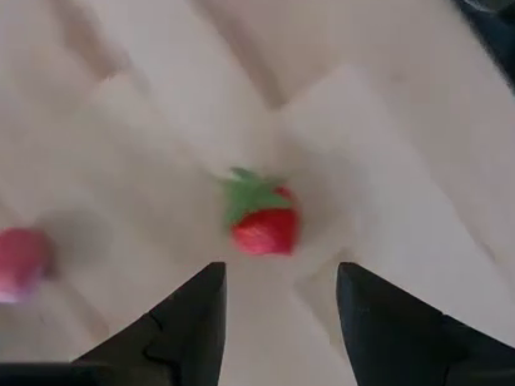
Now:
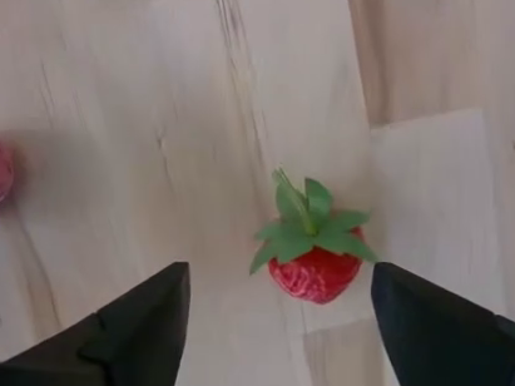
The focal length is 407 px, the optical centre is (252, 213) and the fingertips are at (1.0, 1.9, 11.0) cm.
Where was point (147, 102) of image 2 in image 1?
[113, 167]
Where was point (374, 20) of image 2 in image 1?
[239, 37]
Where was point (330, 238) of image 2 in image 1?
[261, 200]
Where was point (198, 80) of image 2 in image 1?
[140, 137]
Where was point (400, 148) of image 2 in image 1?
[303, 115]
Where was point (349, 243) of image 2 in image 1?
[278, 201]
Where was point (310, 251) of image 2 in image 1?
[247, 215]
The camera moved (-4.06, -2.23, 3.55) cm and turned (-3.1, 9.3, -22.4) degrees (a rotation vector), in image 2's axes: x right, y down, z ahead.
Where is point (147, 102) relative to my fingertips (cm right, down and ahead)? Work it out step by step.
Same point in image 1: (113, 167)
Lens distortion: small
Corrected for the turn = (113, 167) rotated by (3.1, -9.3, 22.4) degrees = (70, 74)
Shift in x = 70 - 147 = -77 px
Pixels from centre = 70 - 252 = -182 px
Depth = (focal length * move right - pixels from centre * move ahead) / shift = (407 * (-4.06) - (-182) * 3.55) / (-77) = (-1652.42 - (-646.1)) / (-77) = -1006.32 / (-77) = 13.1 cm
Right of the camera = (x - centre x) * depth / focal length = (147 - 252) * 13.1 / 407 = -3.4 cm
Down from the camera = (y - centre y) * depth / focal length = (102 - 213) * 13.1 / 407 = -3.6 cm
From the fingertips = (right, down, depth) - fingertips = (-3.4, -3.6, 13.1) - (1.0, 1.9, 11.0) = (-4.4, -5.5, 2.1) cm
Is that point where the fingertips would close? no
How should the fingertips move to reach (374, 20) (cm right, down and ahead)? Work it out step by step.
Same point in image 1: (239, 37)
Lens distortion: small
Corrected for the turn = (239, 37) rotated by (3.1, -9.3, 22.4) degrees = (248, 6)
Shift in x = 248 - 374 = -126 px
Pixels from centre = 248 - 252 = -4 px
Depth = (focal length * move right - pixels from centre * move ahead) / shift = (407 * (-4.06) - (-4) * 3.55) / (-126) = (-1652.42 - (-14.2)) / (-126) = -1638.22 / (-126) = 13.0 cm
Right of the camera = (x - centre x) * depth / focal length = (374 - 252) * 13.0 / 407 = 3.9 cm
Down from the camera = (y - centre y) * depth / focal length = (20 - 213) * 13.0 / 407 = -6.2 cm
From the fingertips = (right, down, depth) - fingertips = (3.9, -6.2, 13.0) - (1.0, 1.9, 11.0) = (2.9, -8.1, 2.0) cm
Is that point where the fingertips would close? no
